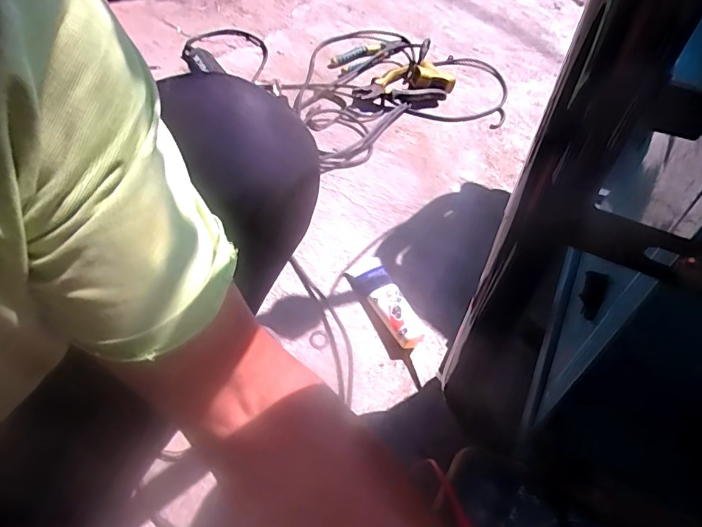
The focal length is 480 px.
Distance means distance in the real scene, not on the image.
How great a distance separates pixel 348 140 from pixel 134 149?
75.9 centimetres

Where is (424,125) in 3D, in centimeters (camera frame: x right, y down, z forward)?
(15.4, -28.6, 100.5)

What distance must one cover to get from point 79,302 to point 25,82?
100 millimetres

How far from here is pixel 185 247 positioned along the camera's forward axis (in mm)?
247

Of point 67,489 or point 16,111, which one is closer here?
point 16,111

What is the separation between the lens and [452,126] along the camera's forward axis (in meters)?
1.009

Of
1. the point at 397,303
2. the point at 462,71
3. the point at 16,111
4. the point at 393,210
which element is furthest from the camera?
the point at 462,71

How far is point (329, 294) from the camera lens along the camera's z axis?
2.486 ft

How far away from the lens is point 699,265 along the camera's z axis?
0.751 feet

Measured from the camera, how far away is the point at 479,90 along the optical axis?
107.9 centimetres

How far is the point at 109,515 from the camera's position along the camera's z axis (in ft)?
1.835

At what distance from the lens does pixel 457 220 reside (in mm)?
886

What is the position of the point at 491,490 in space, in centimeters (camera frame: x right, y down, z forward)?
(9.3, 15.1, 32.1)

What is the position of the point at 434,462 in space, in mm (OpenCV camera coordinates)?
(62, 148, 361)

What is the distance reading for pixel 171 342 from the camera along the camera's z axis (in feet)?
0.804

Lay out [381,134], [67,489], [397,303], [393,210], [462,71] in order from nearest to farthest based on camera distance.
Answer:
[67,489], [397,303], [393,210], [381,134], [462,71]

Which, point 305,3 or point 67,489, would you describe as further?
point 305,3

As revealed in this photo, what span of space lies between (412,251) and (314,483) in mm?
581

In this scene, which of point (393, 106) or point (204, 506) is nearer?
point (204, 506)

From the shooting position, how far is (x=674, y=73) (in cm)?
18.6

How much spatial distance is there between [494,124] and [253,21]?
0.611m

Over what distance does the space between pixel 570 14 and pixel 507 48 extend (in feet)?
0.954

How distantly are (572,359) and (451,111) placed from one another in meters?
0.718
